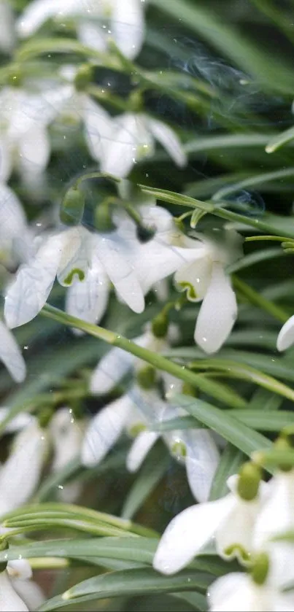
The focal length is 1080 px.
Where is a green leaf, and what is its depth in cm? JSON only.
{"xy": [224, 424], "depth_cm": 21.9}
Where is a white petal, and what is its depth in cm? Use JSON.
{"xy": [33, 284], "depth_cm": 22.8}
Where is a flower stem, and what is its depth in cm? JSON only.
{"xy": [147, 357], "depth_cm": 22.7}
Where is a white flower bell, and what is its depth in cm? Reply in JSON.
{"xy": [76, 271], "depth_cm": 22.8}
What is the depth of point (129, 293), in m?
0.23
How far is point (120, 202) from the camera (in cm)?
23.5
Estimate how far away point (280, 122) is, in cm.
24.8
